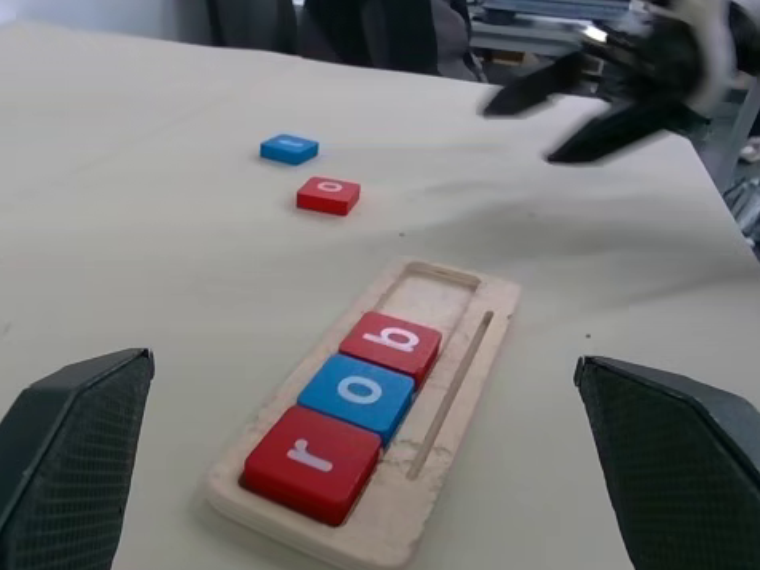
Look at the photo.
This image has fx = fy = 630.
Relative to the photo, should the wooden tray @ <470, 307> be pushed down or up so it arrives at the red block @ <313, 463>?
down

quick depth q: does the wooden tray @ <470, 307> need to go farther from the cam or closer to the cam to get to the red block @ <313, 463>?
closer

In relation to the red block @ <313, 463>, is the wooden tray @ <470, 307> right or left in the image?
right

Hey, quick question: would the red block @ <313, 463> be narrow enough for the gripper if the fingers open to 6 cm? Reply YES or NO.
YES

